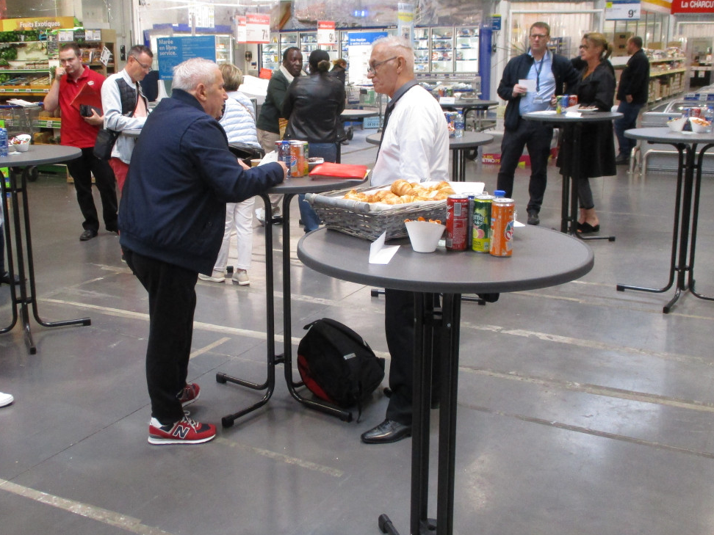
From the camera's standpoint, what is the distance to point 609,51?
7.49 meters

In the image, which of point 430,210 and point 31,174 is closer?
point 430,210

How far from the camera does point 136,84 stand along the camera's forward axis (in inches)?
232

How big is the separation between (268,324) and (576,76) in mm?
4390

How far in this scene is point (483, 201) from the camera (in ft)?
7.12

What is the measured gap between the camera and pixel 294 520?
8.46 feet

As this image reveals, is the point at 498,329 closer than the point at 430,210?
No

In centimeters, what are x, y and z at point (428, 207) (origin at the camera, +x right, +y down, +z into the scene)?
(22, -19, 234)

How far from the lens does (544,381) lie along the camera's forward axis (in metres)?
3.72

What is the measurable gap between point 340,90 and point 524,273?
170 inches

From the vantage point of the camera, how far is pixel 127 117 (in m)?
5.71

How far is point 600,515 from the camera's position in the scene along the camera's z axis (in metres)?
2.66

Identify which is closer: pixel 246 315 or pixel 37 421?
pixel 37 421

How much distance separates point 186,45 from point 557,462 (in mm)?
7296

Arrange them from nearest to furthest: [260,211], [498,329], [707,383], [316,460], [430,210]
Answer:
[430,210], [316,460], [707,383], [498,329], [260,211]

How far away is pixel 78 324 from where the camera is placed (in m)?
4.37

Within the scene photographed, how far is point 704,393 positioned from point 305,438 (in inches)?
73.7

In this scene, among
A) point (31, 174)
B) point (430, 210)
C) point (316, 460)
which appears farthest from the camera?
point (31, 174)

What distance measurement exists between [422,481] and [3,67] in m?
9.14

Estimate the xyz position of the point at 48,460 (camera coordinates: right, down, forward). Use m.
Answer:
(-1.21, 0.76, 2.92)

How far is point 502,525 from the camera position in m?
2.59

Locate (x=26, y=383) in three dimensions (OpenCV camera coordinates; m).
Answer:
(-1.62, 0.57, 3.61)

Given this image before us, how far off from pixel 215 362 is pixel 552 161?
784 centimetres
